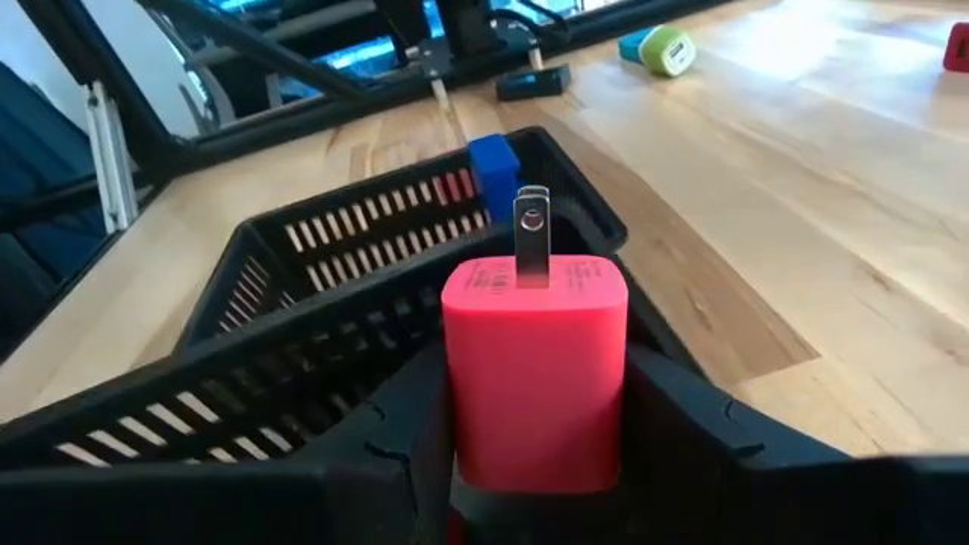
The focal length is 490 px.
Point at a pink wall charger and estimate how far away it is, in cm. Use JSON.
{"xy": [533, 371], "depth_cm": 8.0}
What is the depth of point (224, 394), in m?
0.138
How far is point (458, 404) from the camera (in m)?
0.085
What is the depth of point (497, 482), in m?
0.087
